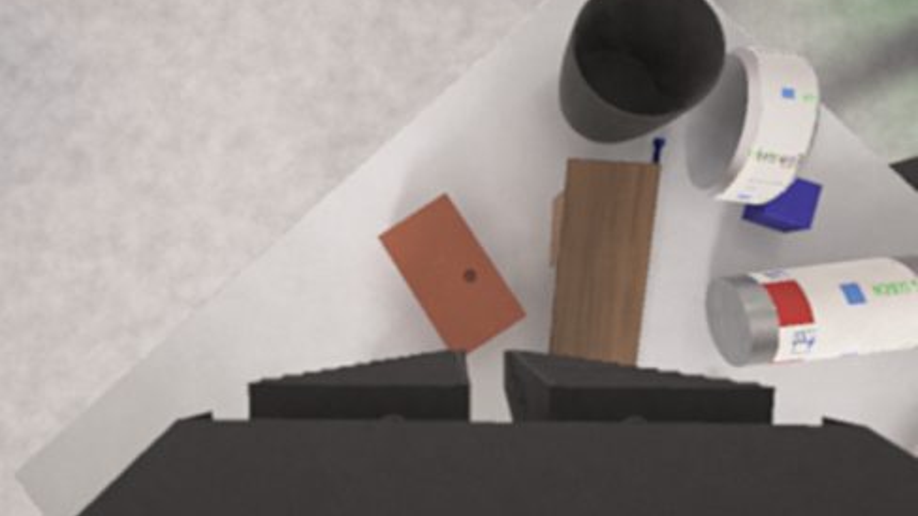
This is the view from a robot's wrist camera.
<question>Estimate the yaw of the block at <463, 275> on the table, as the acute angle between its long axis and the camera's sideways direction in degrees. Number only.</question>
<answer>57</answer>
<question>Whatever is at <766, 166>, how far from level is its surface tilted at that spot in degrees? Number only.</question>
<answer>47</answer>
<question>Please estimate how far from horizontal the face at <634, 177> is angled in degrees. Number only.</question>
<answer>16</answer>
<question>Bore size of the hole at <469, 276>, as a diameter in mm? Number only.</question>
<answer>8</answer>
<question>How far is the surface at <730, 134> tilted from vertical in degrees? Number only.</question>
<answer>0</answer>
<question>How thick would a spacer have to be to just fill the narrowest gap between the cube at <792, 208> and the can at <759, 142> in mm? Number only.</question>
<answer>6</answer>
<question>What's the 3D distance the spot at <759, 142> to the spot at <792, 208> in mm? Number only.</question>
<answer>74</answer>
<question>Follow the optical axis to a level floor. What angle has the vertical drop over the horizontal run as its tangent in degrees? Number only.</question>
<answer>87</answer>
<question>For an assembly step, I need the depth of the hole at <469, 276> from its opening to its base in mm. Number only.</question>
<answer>5</answer>
